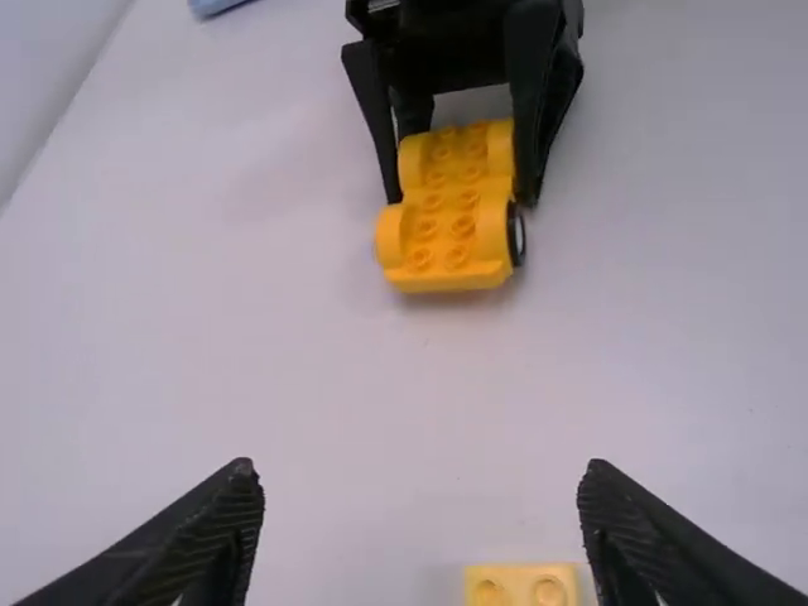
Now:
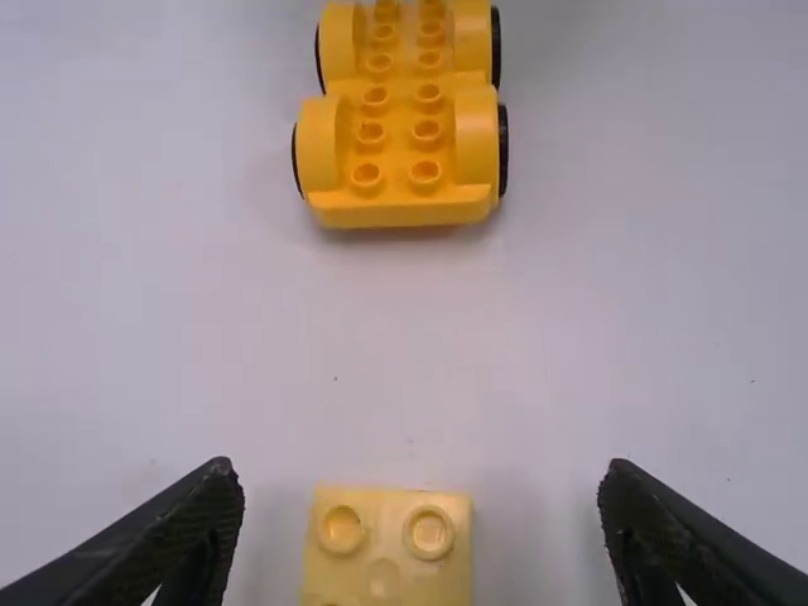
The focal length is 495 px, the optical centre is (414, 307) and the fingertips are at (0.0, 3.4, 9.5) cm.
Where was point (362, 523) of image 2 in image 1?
[500, 592]
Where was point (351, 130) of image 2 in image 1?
[413, 226]
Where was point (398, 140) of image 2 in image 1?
[443, 232]
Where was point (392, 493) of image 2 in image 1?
[517, 567]
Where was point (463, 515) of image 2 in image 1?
[570, 579]
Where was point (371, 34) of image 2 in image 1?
[435, 155]
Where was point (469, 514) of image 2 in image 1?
[574, 578]
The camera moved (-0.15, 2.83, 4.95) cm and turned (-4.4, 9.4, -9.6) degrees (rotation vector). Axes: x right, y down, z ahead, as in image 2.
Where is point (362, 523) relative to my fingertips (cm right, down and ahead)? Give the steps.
Match in image 1: (500, 592)
Lens distortion: small, but there's too little parallax to triangulate reliably
Depth ≈ 9.3 cm
Right of the camera = (x - centre x) · depth / focal length = (362 - 414) · 9.3 / 495 = -1.0 cm
Down from the camera = (y - centre y) · depth / focal length = (523 - 307) · 9.3 / 495 = 4.1 cm
Offset = (right, down, depth) - fingertips = (-1.0, 4.1, 9.3) - (0.0, 3.4, 9.5) = (-1.0, 0.7, -0.2) cm
If I closed now, would that point be between the fingertips? yes
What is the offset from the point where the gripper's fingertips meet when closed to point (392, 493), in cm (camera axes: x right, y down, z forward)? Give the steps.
Match in image 1: (517, 567)
Lens distortion: small, but there's too little parallax to triangulate reliably
Depth ≈ 9.7 cm
Right of the camera = (x - centre x) · depth / focal length = (392 - 414) · 9.7 / 495 = -0.4 cm
Down from the camera = (y - centre y) · depth / focal length = (493 - 307) · 9.7 / 495 = 3.6 cm
Offset = (right, down, depth) - fingertips = (-0.4, 3.6, 9.7) - (0.0, 3.4, 9.5) = (-0.4, 0.2, 0.2) cm
If I closed now, would that point be between the fingertips? yes
